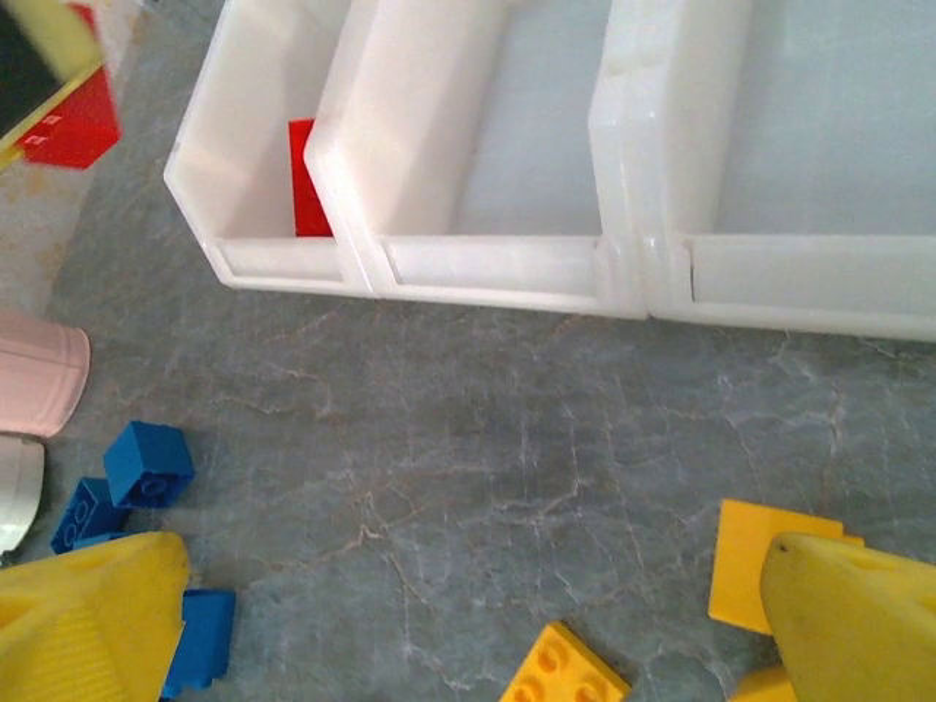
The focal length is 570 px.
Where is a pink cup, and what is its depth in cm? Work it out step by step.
Location: (44, 357)
Endpoints: (45, 322), (45, 436)
Size in the image = 436 - 322 = 114 px
True size ≈ 8.8 cm
Depth = focal length * true size / size in the image = 570 * 8.8 / 114 = 44.0 cm
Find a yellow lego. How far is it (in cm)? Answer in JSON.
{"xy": [560, 672], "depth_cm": 18.9}
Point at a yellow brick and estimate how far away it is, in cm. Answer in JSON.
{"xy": [749, 527], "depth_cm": 15.3}
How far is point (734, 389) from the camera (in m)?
0.193
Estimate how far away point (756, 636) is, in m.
0.171
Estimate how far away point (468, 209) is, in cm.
27.5
